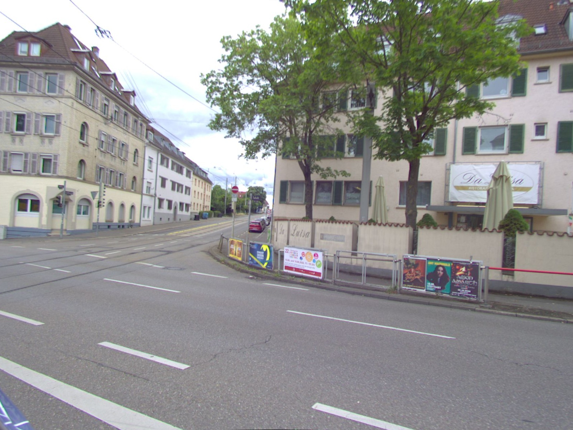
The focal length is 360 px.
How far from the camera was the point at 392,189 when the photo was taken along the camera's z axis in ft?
69.8

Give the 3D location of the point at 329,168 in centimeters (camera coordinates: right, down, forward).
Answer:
(276, -286, 2298)

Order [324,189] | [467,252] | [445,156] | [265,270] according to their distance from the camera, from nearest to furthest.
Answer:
[467,252], [265,270], [445,156], [324,189]

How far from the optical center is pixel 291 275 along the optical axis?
12898 millimetres

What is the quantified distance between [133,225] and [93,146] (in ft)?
37.3

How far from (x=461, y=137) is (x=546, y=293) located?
12.3 metres

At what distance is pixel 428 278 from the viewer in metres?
9.40

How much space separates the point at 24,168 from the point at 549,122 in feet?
115

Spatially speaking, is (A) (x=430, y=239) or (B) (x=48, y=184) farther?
(B) (x=48, y=184)

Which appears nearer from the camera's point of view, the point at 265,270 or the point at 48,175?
the point at 265,270

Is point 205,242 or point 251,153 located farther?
point 205,242

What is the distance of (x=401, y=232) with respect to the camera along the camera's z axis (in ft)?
39.3

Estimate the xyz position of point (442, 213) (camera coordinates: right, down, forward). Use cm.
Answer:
(867, -11, 2014)

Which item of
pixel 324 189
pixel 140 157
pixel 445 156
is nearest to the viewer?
pixel 445 156

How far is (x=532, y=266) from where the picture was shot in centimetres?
980

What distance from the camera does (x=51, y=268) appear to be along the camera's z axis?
37.7 feet

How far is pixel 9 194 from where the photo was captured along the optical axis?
27.4m

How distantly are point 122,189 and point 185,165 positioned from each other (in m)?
22.5

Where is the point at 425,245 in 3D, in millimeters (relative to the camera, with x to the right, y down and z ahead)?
(4373, 952, 11411)

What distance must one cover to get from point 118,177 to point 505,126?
33.1 metres

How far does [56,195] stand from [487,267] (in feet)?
97.0

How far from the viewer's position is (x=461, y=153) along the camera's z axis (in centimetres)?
1985

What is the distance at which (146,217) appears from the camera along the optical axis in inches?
1737
